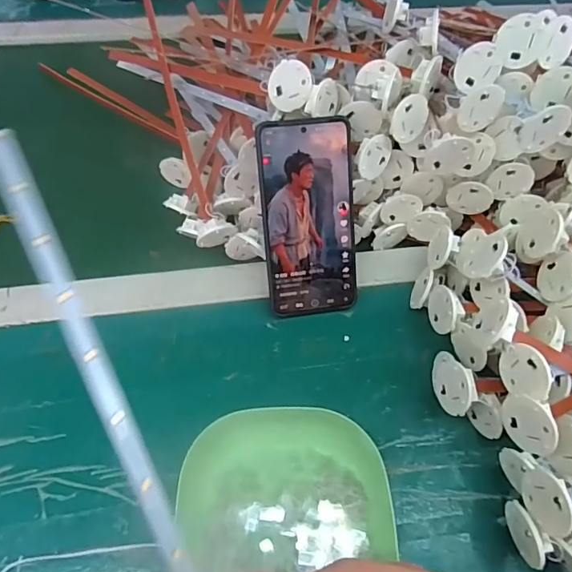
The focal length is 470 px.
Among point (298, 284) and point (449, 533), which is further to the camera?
point (298, 284)

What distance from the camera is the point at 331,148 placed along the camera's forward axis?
0.377 m

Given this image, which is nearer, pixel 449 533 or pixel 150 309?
pixel 449 533

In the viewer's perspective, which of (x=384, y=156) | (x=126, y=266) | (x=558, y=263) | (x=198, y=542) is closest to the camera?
(x=198, y=542)

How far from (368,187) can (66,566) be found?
37.1cm

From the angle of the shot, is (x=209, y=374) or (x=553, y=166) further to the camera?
(x=553, y=166)

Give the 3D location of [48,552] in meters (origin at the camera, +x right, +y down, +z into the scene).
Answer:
(-0.161, 0.180, 0.321)

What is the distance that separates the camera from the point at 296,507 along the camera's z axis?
13.54 inches

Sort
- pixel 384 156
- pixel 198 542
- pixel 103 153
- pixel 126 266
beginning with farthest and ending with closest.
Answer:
pixel 103 153
pixel 126 266
pixel 384 156
pixel 198 542

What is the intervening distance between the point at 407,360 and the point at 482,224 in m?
0.154

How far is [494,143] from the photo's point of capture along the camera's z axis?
39.5cm

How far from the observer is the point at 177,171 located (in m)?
0.480

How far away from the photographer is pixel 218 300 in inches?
16.96

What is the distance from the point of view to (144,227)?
0.482 metres

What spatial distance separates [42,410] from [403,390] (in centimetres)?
28.7

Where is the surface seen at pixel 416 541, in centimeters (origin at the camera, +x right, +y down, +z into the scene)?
(9.2, 17.9, 33.8)

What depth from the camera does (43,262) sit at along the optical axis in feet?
0.777

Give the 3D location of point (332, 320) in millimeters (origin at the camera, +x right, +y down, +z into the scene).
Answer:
(41, 30, 421)

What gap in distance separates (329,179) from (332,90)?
7.5cm

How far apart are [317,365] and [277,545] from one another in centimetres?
13.3

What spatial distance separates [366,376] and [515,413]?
0.114 m

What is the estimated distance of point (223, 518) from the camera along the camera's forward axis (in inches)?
13.08

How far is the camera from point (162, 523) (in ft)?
0.710
